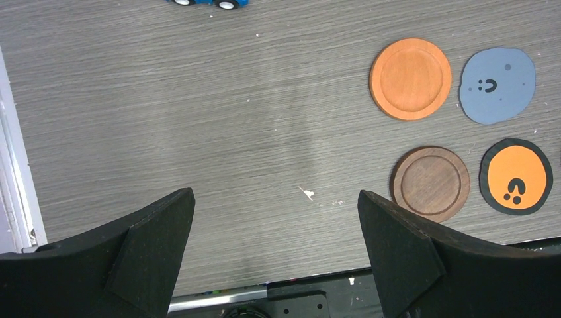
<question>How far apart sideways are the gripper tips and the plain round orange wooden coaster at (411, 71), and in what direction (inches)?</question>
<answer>5.9 inches to the right, more or less.</answer>
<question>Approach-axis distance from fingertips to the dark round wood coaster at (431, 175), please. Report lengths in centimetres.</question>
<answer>Estimated 11.2 centimetres.</answer>
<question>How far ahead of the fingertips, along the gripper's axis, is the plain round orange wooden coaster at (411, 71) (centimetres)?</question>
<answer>Roughly 19.5 centimetres.</answer>
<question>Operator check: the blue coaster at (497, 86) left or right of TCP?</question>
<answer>My answer: right.</answer>
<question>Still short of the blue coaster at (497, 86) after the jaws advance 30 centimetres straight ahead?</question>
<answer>Nope</answer>
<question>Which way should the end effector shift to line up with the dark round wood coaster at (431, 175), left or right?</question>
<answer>I'd say right.</answer>
